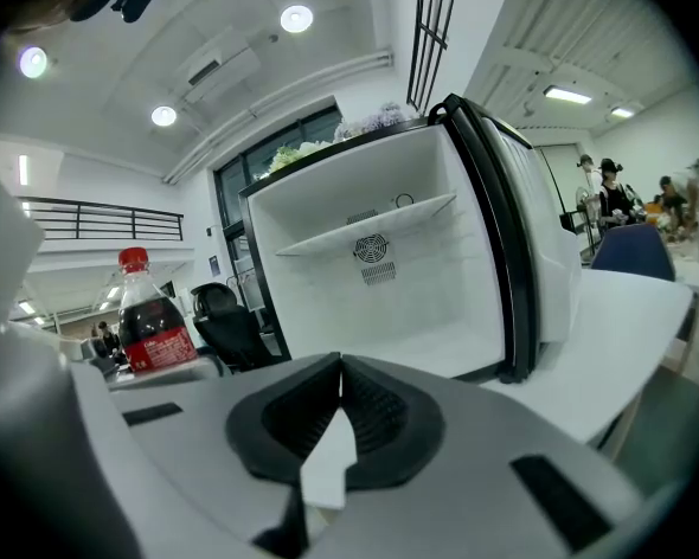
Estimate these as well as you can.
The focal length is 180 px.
shallower of the surface at column 270, row 259 and the surface at column 342, row 147 = surface at column 342, row 147
camera depth of the surface at column 187, row 264 (inches) = 151.6
the surface at column 233, row 142 depth estimate (inches) = 123.5
the surface at column 369, row 249 to the surface at column 187, row 264 dist (inches) = 219.0
range to the surface at column 481, row 235 (inches) = 9.3
